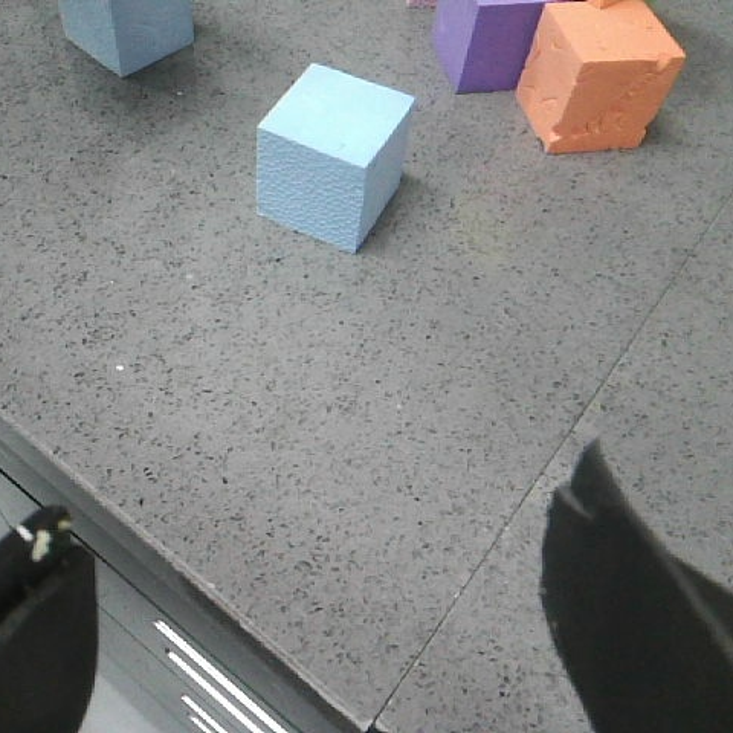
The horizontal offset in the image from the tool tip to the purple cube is 10.5 centimetres to the right.
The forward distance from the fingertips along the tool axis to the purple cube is 39.4 centimetres.
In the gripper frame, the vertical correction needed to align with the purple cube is 8.6 centimetres up.
